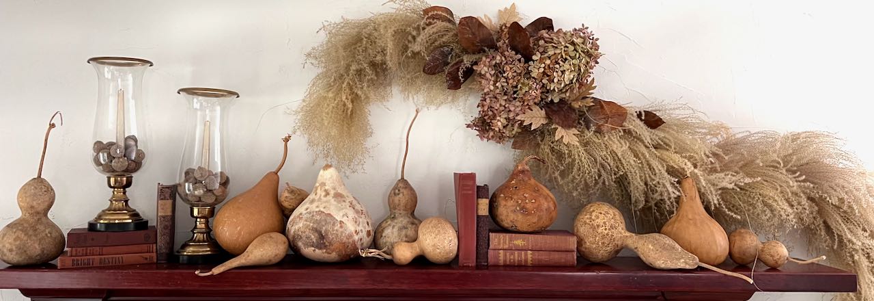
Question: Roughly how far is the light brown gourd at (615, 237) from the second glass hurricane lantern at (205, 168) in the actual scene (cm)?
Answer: Roughly 88.9 centimeters in a straight line.

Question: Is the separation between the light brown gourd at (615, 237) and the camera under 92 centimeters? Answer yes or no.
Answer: No.

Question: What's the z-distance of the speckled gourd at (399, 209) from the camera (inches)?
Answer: Roughly 68.8 inches from the viewpoint.

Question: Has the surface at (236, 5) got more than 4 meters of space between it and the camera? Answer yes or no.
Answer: No.

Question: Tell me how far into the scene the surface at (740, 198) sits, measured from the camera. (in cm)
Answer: Depth: 176.6 centimeters.

